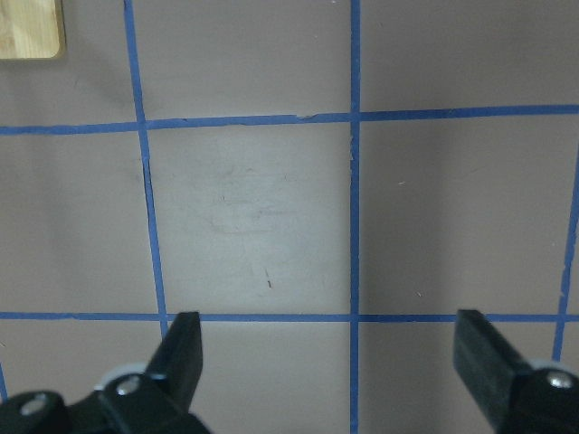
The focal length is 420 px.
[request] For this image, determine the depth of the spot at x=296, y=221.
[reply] Approximately 488 mm.
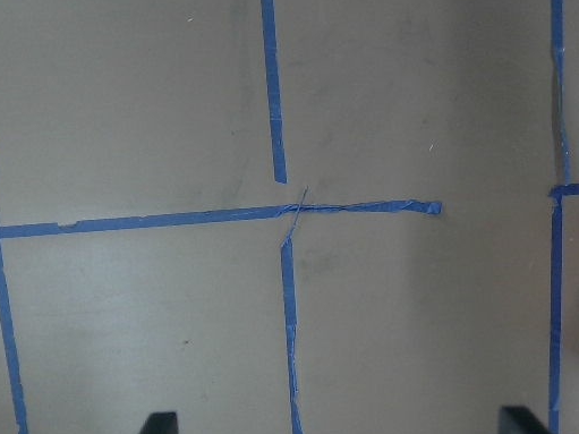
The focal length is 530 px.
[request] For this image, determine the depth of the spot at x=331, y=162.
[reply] Approximately 443 mm.
